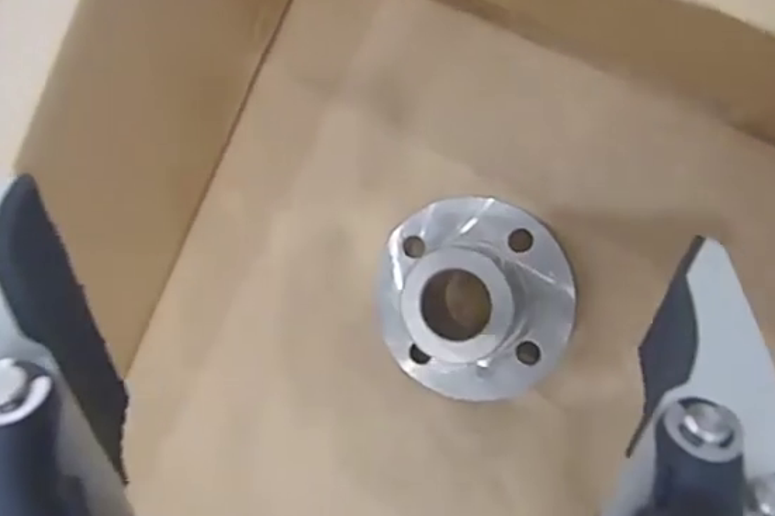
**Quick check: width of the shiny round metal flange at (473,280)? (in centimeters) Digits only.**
5.5

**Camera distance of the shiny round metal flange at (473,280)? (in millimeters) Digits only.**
185

